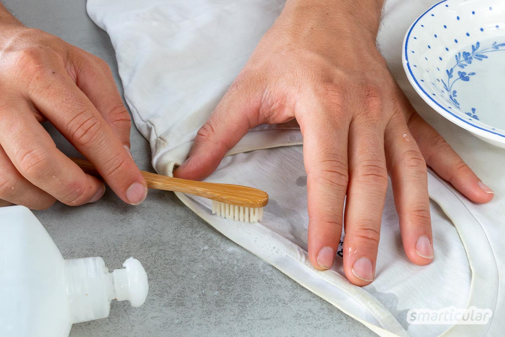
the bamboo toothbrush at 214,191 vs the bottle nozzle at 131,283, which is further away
The bamboo toothbrush is deeper.
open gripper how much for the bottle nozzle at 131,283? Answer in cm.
Close to 2.1 centimeters.
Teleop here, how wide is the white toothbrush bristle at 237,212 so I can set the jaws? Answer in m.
Looks like 0.008 meters.
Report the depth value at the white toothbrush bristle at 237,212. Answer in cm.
Somewhere near 37.8 centimeters.
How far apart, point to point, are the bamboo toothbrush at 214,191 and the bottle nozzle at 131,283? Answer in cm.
Somewhere around 8.7 centimeters.
